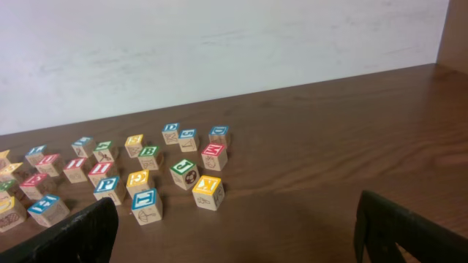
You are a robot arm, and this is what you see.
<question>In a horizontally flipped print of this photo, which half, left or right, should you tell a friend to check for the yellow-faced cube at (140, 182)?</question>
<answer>right</answer>
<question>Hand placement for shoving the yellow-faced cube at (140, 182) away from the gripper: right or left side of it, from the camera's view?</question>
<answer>right</answer>
